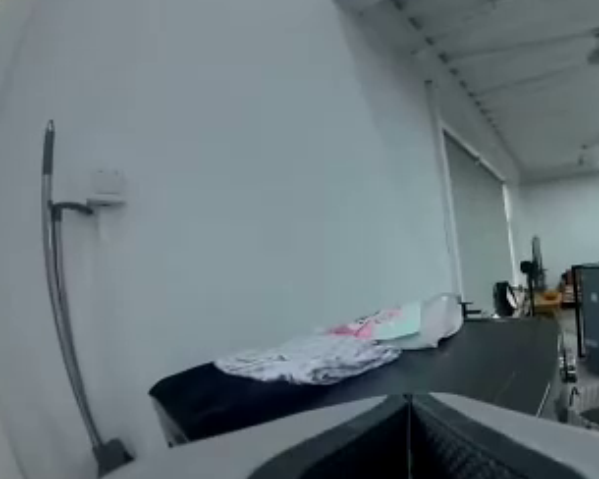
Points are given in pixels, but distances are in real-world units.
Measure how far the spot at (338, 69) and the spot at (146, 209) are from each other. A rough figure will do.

Looks like 1050mm.

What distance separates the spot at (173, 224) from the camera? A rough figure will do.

It's roughly 783mm from the lens.

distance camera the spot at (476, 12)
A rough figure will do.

The depth is 1463mm.

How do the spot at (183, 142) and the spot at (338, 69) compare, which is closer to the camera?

The spot at (183, 142) is closer to the camera.

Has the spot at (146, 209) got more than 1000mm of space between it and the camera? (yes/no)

No.

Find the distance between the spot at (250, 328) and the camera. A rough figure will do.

About 873mm.

